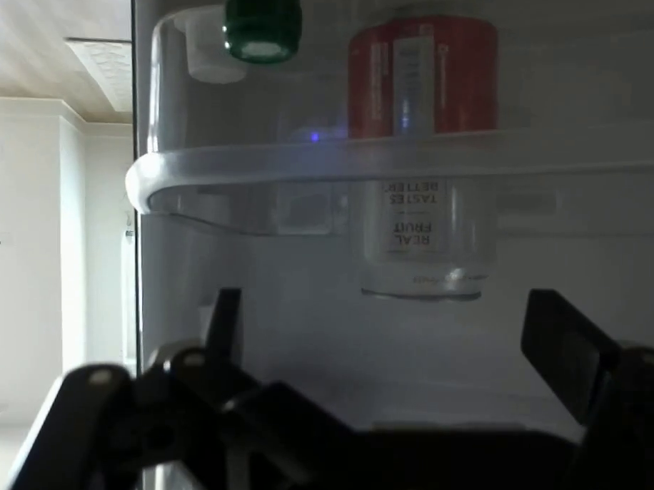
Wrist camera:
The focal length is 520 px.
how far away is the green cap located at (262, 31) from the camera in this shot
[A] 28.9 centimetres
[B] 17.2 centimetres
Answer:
B
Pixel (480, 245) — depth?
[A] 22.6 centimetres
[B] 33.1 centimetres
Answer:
A
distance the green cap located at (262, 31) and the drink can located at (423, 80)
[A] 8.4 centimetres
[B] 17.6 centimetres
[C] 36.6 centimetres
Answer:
A
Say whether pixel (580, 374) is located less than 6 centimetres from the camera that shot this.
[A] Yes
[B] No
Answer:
B
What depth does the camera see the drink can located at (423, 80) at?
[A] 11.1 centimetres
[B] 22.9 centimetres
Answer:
B
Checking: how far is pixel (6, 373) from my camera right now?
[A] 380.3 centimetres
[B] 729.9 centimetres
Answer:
A
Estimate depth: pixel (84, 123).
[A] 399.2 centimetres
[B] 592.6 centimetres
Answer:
A
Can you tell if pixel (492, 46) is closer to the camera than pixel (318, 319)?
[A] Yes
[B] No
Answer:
A
